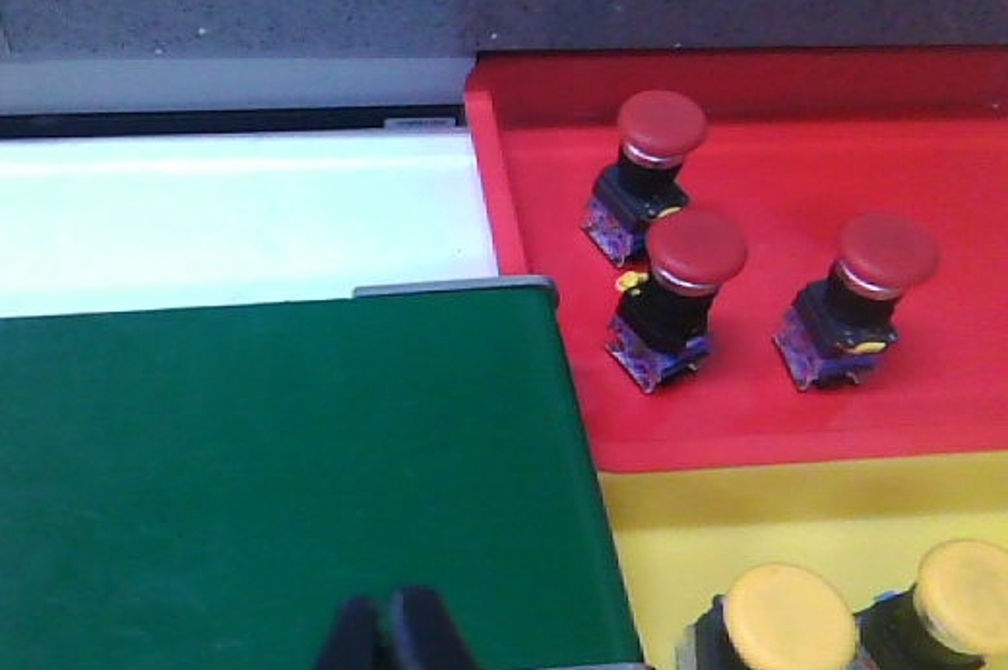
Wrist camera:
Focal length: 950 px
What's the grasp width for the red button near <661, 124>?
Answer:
3.6 centimeters
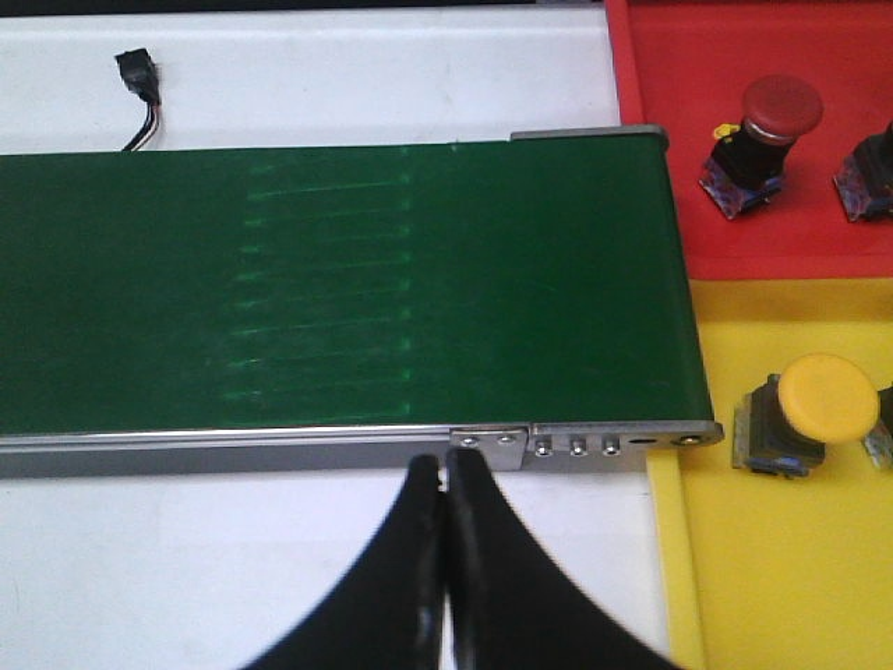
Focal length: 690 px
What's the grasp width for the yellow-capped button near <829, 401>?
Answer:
3.8 centimeters
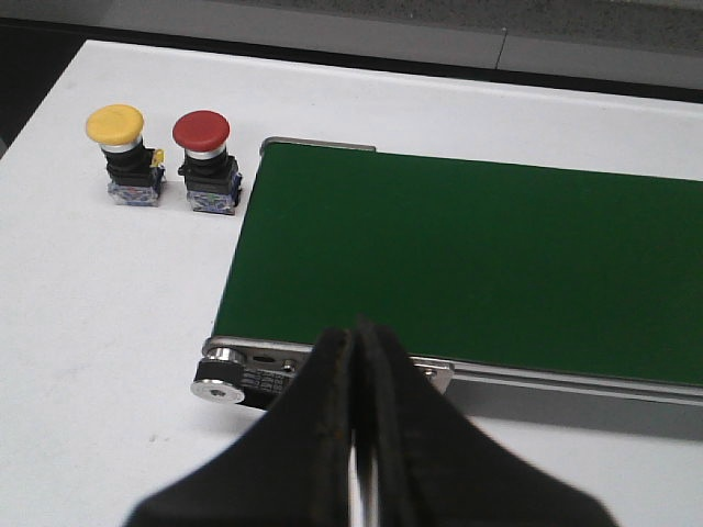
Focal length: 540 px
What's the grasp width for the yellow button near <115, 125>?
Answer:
3.6 centimeters
